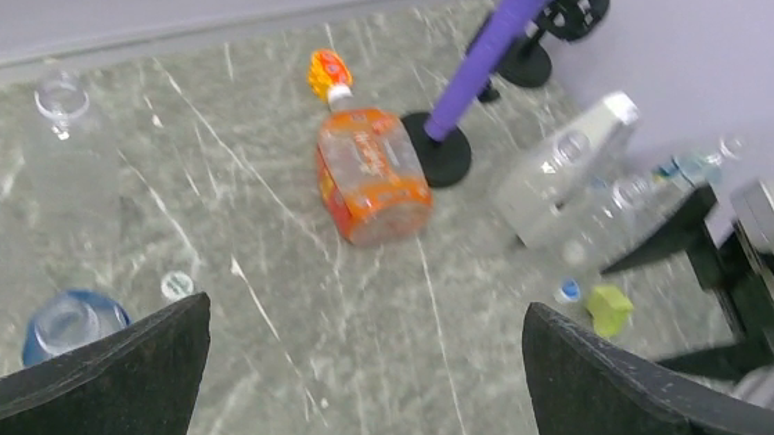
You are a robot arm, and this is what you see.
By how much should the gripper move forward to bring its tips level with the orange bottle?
33.0cm
